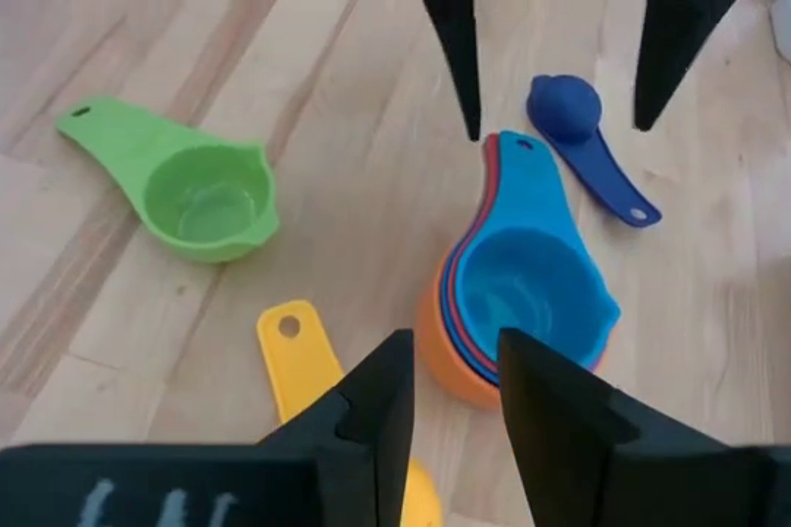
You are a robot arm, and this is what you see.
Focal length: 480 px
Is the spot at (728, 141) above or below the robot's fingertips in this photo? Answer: In the photo, the spot at (728, 141) is above the robot's fingertips.
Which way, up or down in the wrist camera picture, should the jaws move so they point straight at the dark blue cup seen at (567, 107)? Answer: The gripper should go up.
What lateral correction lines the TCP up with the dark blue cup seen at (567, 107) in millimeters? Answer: Approximately 95 millimeters right.
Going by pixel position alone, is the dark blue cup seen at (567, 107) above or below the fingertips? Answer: The dark blue cup seen at (567, 107) appears above the fingertips in the 2D image.
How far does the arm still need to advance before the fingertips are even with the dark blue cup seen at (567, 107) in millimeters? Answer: About 237 millimeters, forward only.
